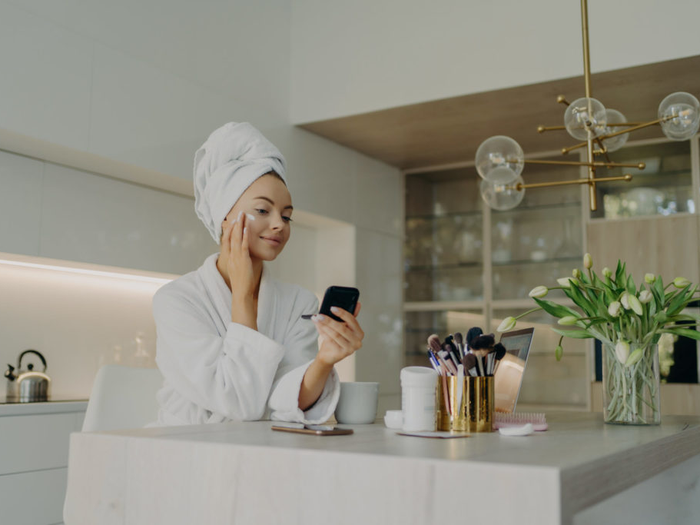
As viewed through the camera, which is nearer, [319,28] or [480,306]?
[319,28]

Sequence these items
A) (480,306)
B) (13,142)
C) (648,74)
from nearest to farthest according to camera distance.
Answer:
1. (13,142)
2. (648,74)
3. (480,306)

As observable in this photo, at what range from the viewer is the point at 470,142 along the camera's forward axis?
4.47 metres

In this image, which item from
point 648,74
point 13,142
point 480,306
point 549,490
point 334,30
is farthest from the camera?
point 480,306

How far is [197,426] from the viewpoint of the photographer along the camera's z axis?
1.12m

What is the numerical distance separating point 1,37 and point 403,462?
248cm

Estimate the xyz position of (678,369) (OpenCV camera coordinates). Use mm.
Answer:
(1806, 588, 3990)

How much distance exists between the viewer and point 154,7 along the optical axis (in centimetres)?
326

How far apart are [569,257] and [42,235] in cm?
313

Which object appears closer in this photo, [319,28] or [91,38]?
[91,38]

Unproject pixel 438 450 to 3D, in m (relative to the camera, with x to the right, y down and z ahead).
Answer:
(0.10, 0.22, 0.84)

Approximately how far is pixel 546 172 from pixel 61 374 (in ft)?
10.3

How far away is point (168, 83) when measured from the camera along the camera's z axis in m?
3.28

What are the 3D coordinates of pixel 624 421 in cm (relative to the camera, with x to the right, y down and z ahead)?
(54, 31, 143)

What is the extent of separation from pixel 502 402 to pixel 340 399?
1.01 feet

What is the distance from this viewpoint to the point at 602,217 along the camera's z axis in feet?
14.3

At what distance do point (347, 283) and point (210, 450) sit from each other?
362 cm

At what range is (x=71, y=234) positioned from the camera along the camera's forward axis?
306 centimetres

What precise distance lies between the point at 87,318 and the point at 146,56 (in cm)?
126

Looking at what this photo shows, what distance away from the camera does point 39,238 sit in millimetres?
2940

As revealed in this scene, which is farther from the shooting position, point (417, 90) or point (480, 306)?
point (480, 306)

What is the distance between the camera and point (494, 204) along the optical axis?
8.58 feet

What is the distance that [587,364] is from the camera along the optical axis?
442cm
